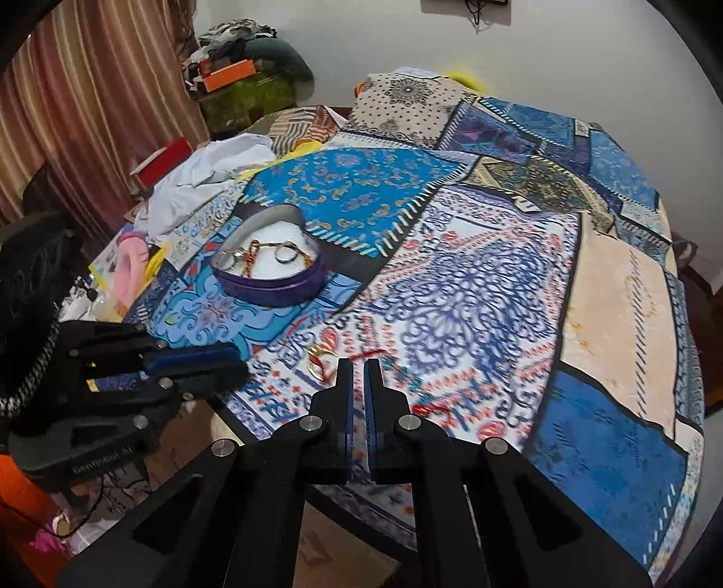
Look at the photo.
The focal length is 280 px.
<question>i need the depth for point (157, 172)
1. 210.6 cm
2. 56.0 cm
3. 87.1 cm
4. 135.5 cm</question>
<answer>3.</answer>
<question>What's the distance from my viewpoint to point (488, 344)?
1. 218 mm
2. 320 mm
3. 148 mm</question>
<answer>3.</answer>
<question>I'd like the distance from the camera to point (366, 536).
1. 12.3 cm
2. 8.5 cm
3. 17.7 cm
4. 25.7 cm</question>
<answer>2.</answer>
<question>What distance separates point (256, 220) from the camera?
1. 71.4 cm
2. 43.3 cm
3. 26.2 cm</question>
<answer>3.</answer>
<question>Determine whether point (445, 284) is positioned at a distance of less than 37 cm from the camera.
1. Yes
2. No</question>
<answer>1.</answer>
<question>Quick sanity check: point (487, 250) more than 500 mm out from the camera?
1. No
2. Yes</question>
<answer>1.</answer>
